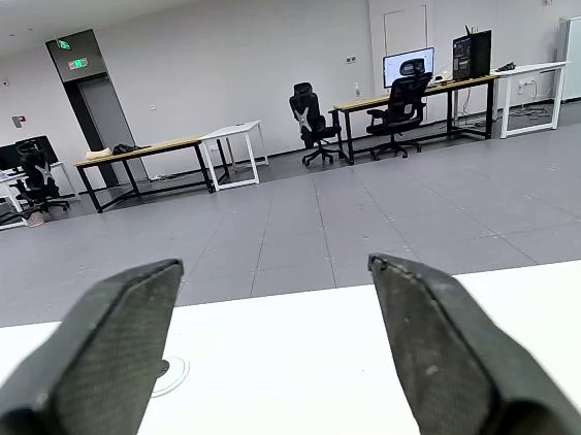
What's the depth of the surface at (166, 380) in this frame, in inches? Close to 12.8 inches.
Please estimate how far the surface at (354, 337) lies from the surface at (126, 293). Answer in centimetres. 30.1 centimetres or so.
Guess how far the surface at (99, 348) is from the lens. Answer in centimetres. Roughly 5.9 centimetres.
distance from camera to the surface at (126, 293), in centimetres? Looks like 7.0 centimetres.
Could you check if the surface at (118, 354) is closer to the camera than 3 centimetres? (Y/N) N
